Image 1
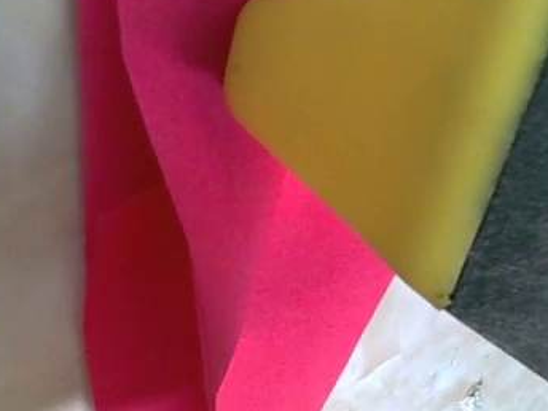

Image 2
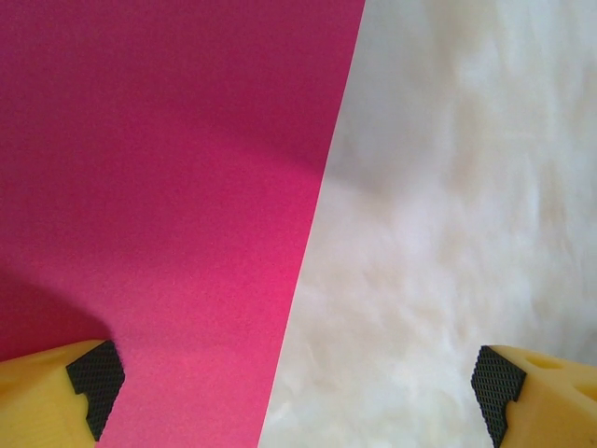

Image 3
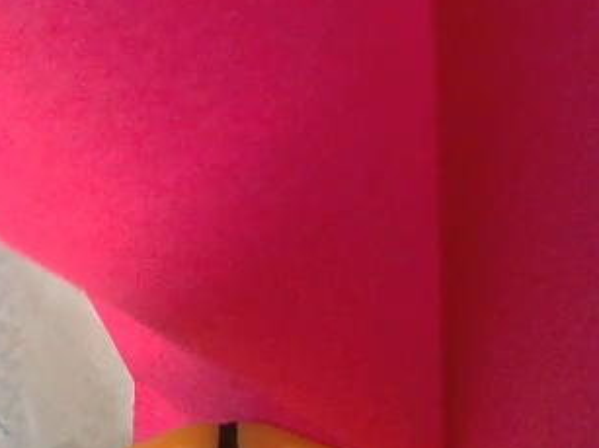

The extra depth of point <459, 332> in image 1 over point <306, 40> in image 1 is 4.3 inches.
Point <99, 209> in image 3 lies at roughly 4.1 inches from the camera.
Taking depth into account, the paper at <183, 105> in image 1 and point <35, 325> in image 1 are 1.5 inches apart.
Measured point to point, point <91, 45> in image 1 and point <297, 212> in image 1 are 1.9 inches apart.
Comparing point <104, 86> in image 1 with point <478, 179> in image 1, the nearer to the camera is point <478, 179> in image 1.
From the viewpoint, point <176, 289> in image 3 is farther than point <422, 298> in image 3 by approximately 0.9 inches.
